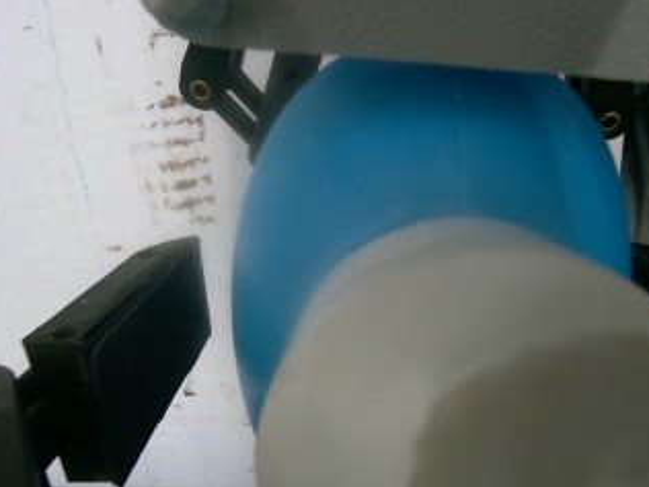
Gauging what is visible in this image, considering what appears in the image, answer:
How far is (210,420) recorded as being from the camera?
301 mm

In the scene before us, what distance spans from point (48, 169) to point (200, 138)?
94 mm

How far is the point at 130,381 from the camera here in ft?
0.246

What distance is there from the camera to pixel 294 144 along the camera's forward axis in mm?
92

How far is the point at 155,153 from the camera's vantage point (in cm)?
25.7

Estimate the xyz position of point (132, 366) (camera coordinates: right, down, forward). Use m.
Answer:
(-0.031, 0.020, 0.075)

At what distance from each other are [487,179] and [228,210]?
0.203m

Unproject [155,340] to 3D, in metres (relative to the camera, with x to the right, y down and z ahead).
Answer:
(-0.030, 0.017, 0.082)

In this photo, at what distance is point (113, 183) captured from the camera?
26.5 centimetres

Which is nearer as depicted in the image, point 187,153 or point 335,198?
point 335,198

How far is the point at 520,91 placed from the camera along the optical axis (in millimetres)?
76

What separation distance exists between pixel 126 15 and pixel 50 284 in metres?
0.167

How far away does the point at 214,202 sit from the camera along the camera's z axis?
0.260 metres

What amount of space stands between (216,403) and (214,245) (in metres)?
0.108

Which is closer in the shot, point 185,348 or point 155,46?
point 185,348

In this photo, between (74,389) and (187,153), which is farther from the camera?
(187,153)

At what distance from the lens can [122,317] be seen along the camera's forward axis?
0.238 feet

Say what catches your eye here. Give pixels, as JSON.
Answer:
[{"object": "white cap", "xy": [500, 375]}]
